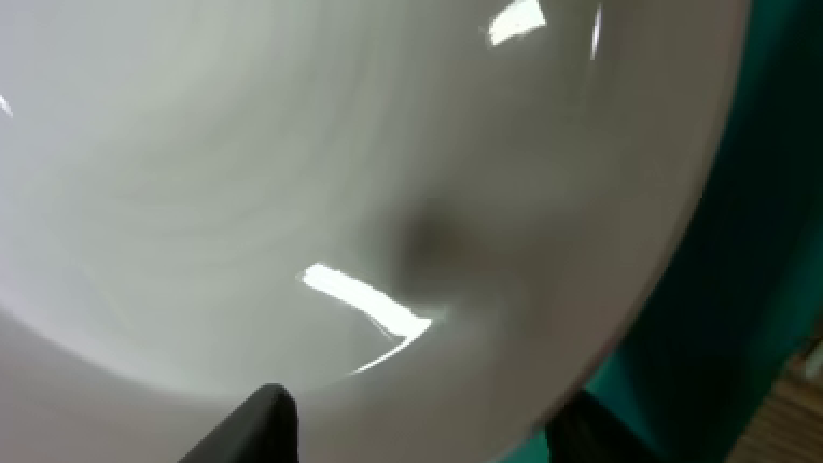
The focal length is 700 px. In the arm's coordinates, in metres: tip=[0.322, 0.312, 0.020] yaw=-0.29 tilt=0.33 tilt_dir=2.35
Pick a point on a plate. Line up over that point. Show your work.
Plate: at (238, 67)
Spot straight below the gripper: (451, 361)
Gap right in the picture ≈ -0.038 m
Gap up in the picture ≈ 0.045 m
Picture right, in the arm's axes = (cos(yaw), sin(yaw)) = (cos(-0.29), sin(-0.29)) = (0.958, -0.286)
Picture up, in the arm's axes = (-sin(yaw), cos(yaw)) = (0.286, 0.958)
Move = gap right · picture right + gap up · picture up = -0.038 · (0.958, -0.286) + 0.045 · (0.286, 0.958) = (-0.024, 0.054) m
Target = tip + move = (0.322, 0.312) + (-0.024, 0.054) = (0.298, 0.366) m
Distance to move = √((-0.024)² + 0.054²) = 0.059 m
Lined up before the move (within 0.02 m)? 0.059 ≥ 0.02, so no
